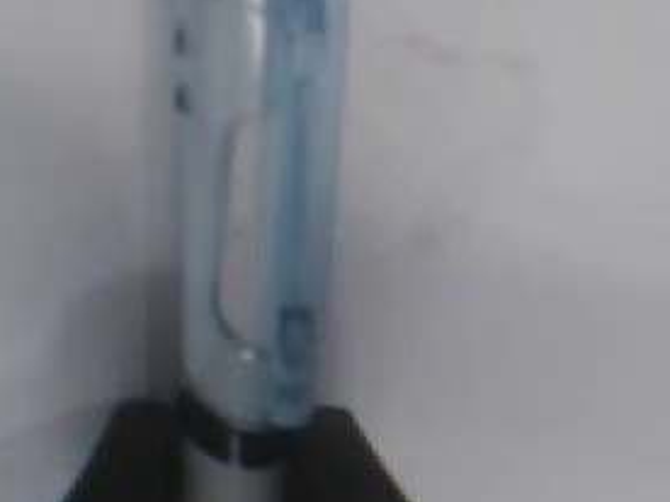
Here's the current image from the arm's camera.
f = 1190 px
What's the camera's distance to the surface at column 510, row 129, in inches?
Roughly 4.5 in.
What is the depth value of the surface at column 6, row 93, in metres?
Its depth is about 0.101 m.
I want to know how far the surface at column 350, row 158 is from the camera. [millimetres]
The surface at column 350, row 158 sits about 111 mm away.
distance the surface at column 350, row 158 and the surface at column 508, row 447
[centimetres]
~3.8 cm
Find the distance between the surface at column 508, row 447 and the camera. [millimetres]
Around 130 mm.
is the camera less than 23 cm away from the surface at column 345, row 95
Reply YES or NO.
YES
